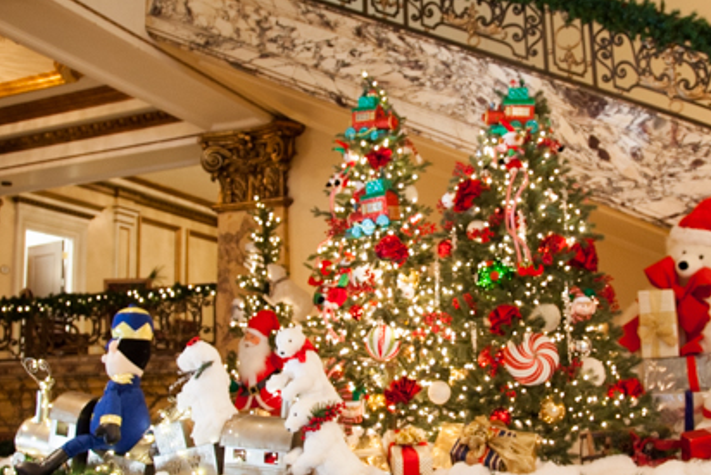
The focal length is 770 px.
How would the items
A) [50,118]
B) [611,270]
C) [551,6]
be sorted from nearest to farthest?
[551,6] < [611,270] < [50,118]

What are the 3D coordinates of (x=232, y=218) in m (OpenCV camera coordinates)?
(-1.48, -0.23, 9.62)

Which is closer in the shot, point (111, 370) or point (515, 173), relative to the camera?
point (111, 370)

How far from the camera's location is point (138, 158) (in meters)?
10.7

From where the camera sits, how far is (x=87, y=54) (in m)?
7.89

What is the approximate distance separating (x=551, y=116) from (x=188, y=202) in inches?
468

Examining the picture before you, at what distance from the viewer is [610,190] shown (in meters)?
6.28

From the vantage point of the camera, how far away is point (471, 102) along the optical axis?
688cm

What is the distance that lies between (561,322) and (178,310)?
21.7 feet

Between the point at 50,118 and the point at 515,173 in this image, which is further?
the point at 50,118

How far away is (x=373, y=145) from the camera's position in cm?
549

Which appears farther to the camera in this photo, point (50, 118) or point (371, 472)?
point (50, 118)

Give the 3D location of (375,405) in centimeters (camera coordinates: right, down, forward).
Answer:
(13, 107, 493)

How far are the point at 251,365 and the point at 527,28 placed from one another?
3.93m

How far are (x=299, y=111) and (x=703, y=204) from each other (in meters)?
5.16

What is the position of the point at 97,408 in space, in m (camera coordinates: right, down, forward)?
(-1.21, 0.81, 3.80)

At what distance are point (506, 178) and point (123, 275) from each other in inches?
472

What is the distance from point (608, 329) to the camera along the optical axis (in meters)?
4.83

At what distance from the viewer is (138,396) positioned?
3.91 meters

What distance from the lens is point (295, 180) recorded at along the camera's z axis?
976 cm

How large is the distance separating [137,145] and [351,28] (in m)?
4.21

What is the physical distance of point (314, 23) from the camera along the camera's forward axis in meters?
7.54

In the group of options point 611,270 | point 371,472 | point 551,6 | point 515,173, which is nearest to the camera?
point 371,472
